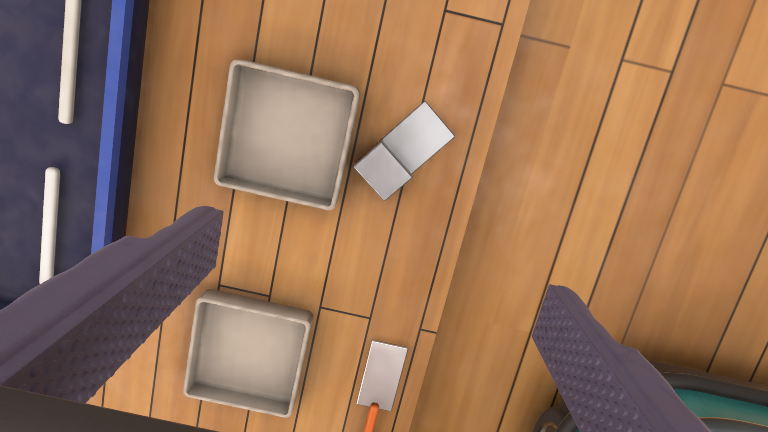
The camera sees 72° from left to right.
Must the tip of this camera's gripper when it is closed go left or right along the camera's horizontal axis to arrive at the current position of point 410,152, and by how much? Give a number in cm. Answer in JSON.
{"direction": "right", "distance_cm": 2.9}

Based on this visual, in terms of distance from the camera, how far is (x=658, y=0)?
57.3 centimetres

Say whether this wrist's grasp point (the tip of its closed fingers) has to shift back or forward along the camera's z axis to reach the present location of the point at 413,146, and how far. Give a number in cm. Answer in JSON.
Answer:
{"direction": "forward", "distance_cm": 35.1}

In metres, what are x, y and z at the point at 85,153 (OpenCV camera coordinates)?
(-0.321, -0.067, 0.564)

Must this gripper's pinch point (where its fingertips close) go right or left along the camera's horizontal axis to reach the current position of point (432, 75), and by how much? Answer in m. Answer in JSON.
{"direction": "right", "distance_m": 0.051}

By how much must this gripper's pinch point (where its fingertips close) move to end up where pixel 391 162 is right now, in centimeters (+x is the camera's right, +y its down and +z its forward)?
(0.9, -7.8, 33.3)

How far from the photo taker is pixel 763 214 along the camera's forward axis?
2.074ft

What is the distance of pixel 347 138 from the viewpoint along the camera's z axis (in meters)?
0.53

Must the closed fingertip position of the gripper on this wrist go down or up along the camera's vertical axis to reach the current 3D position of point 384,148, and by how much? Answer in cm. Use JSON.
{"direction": "up", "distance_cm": 9.2}

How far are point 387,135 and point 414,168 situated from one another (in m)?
0.05

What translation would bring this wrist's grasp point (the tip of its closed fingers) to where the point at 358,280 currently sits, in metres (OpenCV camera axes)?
(-0.028, 0.051, 0.396)

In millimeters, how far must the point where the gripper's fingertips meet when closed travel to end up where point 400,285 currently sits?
401

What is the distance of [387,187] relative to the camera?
0.55 m

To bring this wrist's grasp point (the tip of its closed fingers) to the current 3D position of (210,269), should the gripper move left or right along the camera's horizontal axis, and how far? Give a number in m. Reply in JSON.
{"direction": "left", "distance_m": 0.066}

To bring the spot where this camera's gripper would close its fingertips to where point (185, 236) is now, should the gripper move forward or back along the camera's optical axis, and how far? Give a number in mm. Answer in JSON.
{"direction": "back", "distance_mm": 39}

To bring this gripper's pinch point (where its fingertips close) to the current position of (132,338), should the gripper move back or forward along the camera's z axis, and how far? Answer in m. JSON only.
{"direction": "back", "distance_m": 0.069}

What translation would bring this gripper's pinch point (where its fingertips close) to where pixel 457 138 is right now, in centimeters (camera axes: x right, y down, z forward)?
(7.9, -10.6, 35.1)

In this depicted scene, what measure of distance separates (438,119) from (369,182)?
9.8cm

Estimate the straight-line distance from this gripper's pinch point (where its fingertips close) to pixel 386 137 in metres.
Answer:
0.36

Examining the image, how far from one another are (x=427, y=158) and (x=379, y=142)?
0.190 feet
